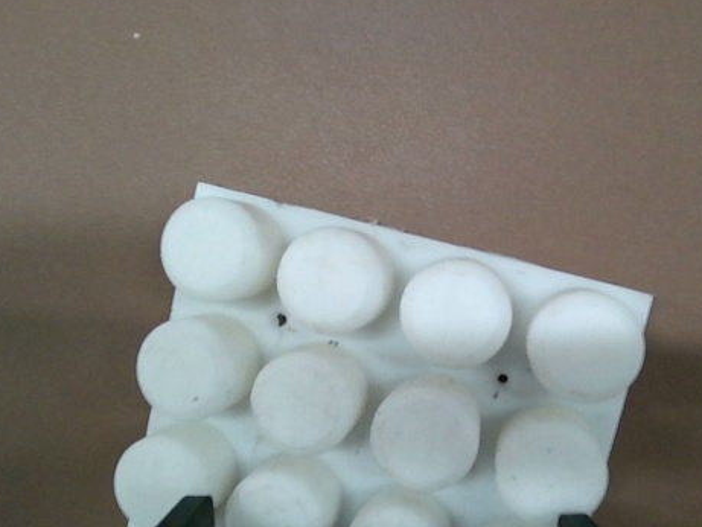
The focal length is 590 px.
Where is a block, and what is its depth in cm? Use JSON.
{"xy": [392, 402], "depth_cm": 14.6}
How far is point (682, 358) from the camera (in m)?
0.16
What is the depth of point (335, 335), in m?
0.16
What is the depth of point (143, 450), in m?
0.15
